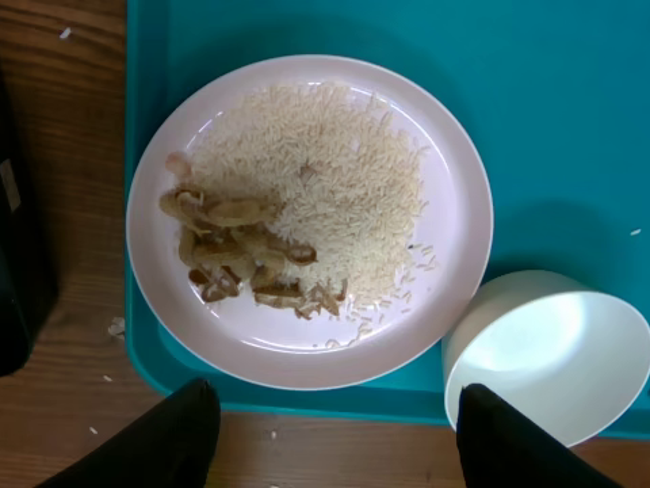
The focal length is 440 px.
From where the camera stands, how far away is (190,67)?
0.206 m

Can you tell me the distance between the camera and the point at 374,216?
229mm

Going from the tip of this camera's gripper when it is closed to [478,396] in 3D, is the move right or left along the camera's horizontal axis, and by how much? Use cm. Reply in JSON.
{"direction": "right", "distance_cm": 2.7}

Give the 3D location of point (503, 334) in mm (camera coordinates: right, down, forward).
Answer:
(114, 58, 277)

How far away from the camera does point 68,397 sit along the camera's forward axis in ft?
0.931

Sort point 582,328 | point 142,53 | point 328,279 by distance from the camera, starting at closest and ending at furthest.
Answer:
1. point 142,53
2. point 328,279
3. point 582,328

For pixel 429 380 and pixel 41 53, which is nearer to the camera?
pixel 41 53

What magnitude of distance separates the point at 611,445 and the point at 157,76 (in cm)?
41.2

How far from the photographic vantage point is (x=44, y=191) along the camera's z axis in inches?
8.95

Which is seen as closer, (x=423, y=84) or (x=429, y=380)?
(x=423, y=84)

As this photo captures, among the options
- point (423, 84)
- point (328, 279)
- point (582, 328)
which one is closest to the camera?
point (423, 84)

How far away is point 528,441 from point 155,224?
0.199 metres

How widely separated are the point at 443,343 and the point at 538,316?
0.065m

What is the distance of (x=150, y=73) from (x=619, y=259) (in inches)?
11.09

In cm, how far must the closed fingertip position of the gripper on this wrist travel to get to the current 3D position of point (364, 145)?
14.7

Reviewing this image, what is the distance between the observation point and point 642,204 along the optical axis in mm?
250

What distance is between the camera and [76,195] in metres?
0.230

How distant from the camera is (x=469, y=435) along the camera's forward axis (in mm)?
87

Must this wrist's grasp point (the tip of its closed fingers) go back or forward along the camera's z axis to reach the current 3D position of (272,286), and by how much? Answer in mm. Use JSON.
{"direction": "forward", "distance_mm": 141}

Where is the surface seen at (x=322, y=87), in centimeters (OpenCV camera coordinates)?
(-0.1, -7.2, 20.4)

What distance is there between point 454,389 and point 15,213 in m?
0.243

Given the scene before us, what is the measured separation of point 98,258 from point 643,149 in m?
0.308

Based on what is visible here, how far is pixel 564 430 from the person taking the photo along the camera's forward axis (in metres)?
0.268

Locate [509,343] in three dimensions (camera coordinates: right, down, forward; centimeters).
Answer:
(12.0, 6.5, 28.1)

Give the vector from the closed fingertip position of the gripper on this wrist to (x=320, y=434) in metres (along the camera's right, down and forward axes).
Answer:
(-0.006, 0.101, 0.217)

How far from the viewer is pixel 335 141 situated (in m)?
0.214

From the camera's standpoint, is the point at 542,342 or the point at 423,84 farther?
the point at 542,342
